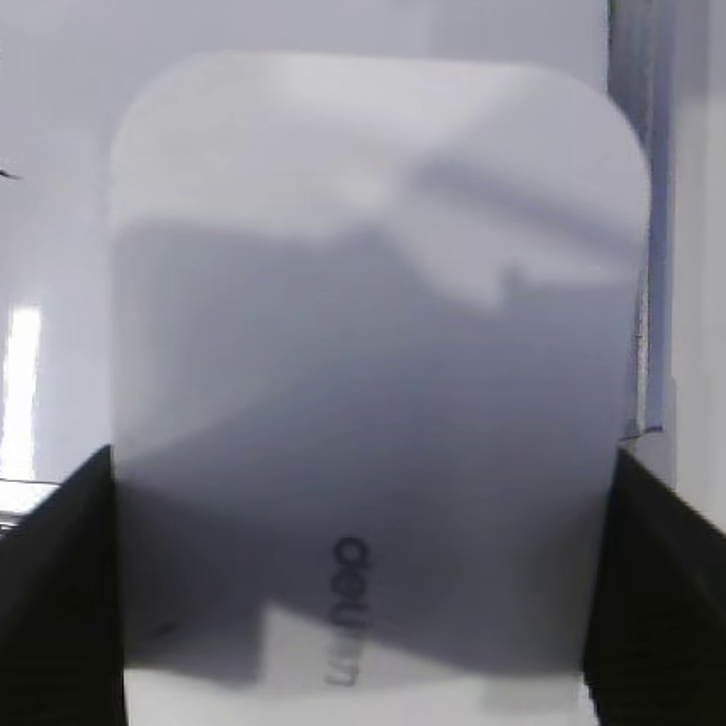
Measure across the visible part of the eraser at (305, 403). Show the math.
Actual size: about 6.2 cm
Opposite edges: (116, 403), (625, 403)
Size in the image = 625 - 116 = 509 px
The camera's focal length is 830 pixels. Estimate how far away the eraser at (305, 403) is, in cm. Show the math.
Depth = focal length * actual size / size in the image = 830 * 6.2 / 509 = 10.1 cm
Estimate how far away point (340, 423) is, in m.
0.101
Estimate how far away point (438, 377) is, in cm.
9.9
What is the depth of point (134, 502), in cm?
10.5
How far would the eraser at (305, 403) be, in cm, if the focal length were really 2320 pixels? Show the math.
Depth = focal length * actual size / size in the image = 2320 * 6.2 / 509 = 28.3 cm
